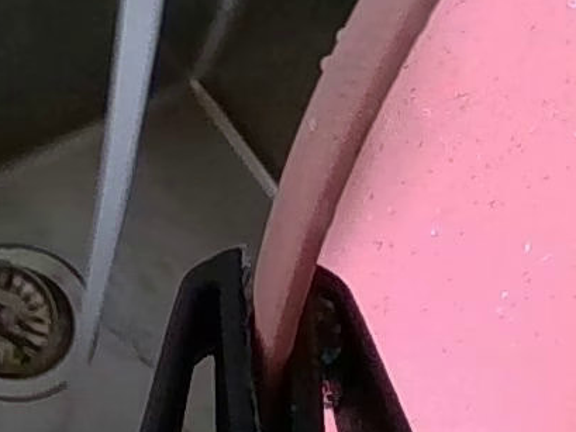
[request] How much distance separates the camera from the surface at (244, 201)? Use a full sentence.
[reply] The surface at (244, 201) is at a depth of 70.3 cm.
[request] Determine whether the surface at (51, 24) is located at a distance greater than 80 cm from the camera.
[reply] no
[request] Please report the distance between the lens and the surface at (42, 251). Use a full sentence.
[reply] From the viewpoint of this photo, the surface at (42, 251) is 62.1 cm away.
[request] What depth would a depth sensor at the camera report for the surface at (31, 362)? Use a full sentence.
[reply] In this image, the depth of the surface at (31, 362) is roughly 59.0 cm.
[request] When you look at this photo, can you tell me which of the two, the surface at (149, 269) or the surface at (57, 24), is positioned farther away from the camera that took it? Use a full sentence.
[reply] Between the surface at (149, 269) and the surface at (57, 24), the object deeper in the scene is the surface at (149, 269).
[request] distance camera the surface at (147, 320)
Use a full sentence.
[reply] The photo places the surface at (147, 320) at a depth of 63.4 cm.
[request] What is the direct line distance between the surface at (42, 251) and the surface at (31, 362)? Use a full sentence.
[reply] The direct distance between the surface at (42, 251) and the surface at (31, 362) works out to 7.9 cm.
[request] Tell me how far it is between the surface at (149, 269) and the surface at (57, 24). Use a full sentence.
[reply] Between the surface at (149, 269) and the surface at (57, 24), the distance is 19.8 cm.
